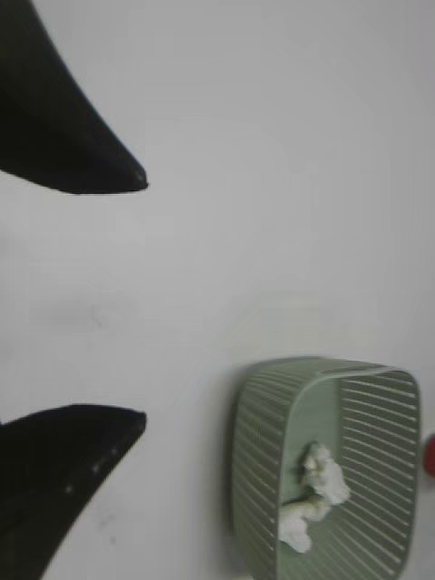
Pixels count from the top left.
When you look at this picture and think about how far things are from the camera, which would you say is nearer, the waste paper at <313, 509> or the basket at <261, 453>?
The basket.
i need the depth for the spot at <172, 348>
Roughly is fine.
~38cm.
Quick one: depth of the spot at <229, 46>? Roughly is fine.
~39cm.
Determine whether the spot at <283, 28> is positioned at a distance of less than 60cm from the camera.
Yes.
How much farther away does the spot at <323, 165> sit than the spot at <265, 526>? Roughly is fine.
~12cm.
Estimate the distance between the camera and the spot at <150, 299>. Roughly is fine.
~37cm.
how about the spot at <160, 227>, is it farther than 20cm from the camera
Yes.
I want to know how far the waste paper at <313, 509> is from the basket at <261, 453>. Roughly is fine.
~14cm.
